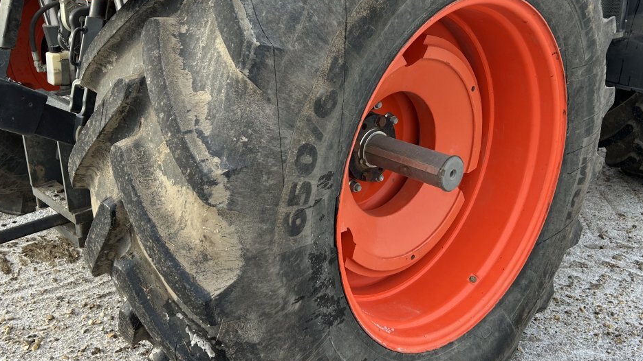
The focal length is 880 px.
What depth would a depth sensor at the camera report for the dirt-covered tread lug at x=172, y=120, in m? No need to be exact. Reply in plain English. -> I'd say 1.7 m.
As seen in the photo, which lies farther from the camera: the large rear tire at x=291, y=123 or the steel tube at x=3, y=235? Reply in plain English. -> The steel tube is deeper.
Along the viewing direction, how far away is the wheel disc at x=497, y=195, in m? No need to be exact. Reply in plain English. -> Its depth is about 2.6 m.
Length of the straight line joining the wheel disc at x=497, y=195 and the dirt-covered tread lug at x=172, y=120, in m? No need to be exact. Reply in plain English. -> Best guess: 1.2 m.
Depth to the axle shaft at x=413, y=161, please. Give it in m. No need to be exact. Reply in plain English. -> It's roughly 2.2 m from the lens.
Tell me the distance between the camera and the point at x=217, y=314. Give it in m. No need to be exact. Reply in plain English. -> Depth: 1.8 m.
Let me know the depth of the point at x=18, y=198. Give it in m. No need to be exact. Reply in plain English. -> Roughly 3.1 m.
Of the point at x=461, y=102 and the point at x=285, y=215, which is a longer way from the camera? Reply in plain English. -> The point at x=461, y=102.
